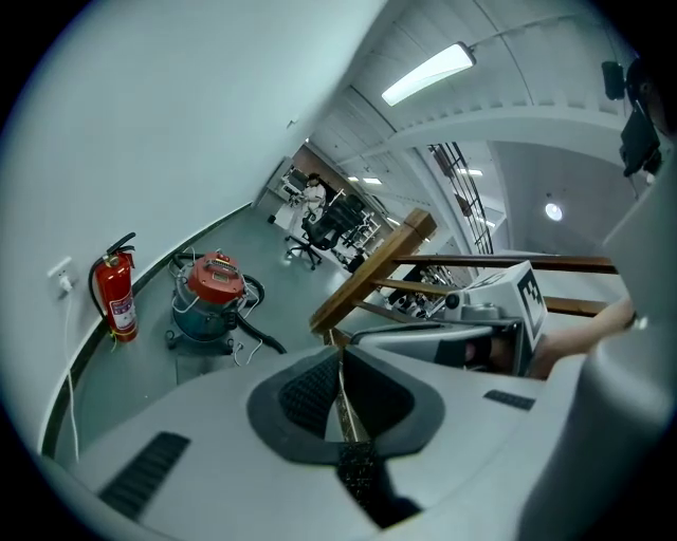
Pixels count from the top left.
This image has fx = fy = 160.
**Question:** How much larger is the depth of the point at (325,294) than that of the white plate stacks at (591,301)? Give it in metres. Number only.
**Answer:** Not found

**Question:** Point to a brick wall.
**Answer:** No brick wall in this image

**Question:** The point at (269,221) is how far from the camera? Give it in metres. Number only.
**Answer:** 2.45

